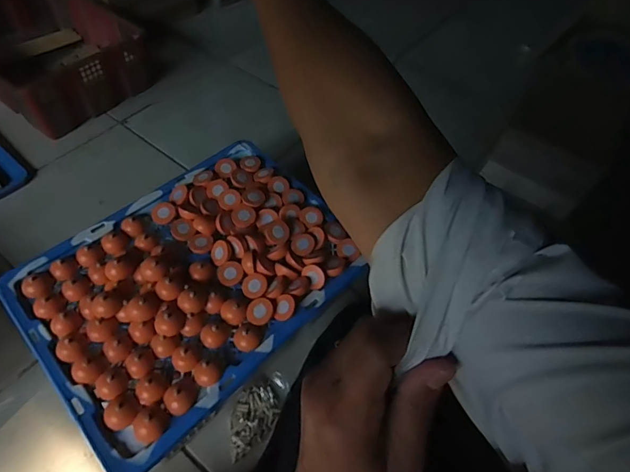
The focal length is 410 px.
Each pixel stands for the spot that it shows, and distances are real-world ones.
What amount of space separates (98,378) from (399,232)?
1.622ft

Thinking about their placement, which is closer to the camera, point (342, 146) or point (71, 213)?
point (342, 146)

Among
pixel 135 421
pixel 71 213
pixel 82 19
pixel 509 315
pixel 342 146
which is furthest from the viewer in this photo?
pixel 82 19

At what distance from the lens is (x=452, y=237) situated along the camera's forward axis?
202 mm

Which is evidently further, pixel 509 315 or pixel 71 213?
pixel 71 213

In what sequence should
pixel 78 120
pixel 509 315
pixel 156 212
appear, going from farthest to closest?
pixel 78 120, pixel 156 212, pixel 509 315

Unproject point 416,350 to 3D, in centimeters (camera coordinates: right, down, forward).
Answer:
(4.9, 5.5, 20.7)

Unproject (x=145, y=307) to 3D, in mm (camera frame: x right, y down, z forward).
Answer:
(-237, 99, 578)

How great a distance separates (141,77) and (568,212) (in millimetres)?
1116

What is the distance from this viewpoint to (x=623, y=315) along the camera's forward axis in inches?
7.02

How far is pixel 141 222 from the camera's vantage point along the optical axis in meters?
0.698

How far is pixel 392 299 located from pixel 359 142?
90mm

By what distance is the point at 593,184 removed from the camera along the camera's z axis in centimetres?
86.5

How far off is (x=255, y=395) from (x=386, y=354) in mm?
561

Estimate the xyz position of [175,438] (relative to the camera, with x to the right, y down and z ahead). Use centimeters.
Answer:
(-17.1, 24.6, 51.7)

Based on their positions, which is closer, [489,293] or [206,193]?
[489,293]

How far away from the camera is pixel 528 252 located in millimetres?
191

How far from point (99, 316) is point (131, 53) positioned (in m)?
0.764

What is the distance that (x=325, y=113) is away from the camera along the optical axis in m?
0.250

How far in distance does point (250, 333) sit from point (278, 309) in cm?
5.2

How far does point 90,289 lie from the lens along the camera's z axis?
610mm

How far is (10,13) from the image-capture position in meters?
1.130

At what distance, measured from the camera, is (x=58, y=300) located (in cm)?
58.8
